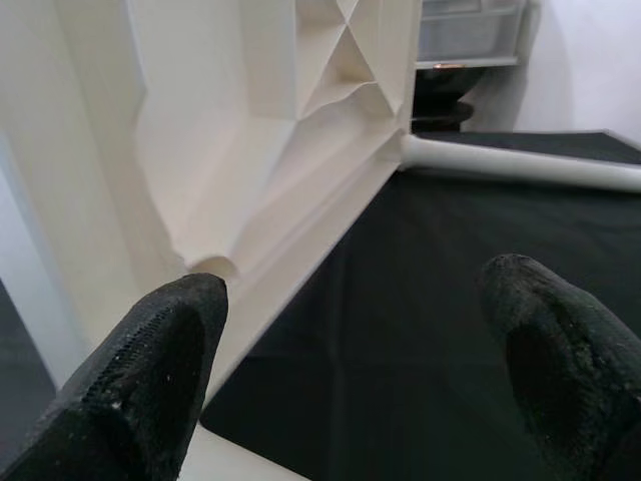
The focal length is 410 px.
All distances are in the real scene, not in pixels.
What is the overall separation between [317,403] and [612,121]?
32.85 inches

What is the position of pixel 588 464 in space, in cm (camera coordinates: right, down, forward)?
(4.2, 3.6, 6.4)

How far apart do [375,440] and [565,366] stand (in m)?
0.20

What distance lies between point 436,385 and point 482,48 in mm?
883

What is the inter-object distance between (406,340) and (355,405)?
7.2 centimetres

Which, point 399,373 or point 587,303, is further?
point 399,373

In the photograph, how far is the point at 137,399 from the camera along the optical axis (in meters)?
0.06

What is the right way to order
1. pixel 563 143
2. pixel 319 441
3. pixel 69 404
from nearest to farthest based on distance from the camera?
1. pixel 69 404
2. pixel 319 441
3. pixel 563 143

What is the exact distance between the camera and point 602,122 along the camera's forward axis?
79.6 centimetres

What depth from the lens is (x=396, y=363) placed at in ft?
0.96

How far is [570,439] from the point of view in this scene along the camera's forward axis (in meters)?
0.07

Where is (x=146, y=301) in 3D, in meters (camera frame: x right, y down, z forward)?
(-0.034, 0.012, 0.078)

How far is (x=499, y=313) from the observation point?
91 millimetres

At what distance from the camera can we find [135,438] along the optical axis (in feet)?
0.20

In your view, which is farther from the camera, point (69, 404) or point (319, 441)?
point (319, 441)

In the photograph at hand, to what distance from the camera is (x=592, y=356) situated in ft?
0.21

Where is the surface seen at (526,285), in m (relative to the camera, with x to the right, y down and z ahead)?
(0.042, 0.010, 0.083)

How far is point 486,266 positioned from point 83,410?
8.9 centimetres

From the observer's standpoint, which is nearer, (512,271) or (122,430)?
(122,430)

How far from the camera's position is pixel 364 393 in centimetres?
27.2

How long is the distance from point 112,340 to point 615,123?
955 mm

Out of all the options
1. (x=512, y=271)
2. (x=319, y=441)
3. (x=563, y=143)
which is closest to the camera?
(x=512, y=271)

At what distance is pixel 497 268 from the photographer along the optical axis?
0.10 metres
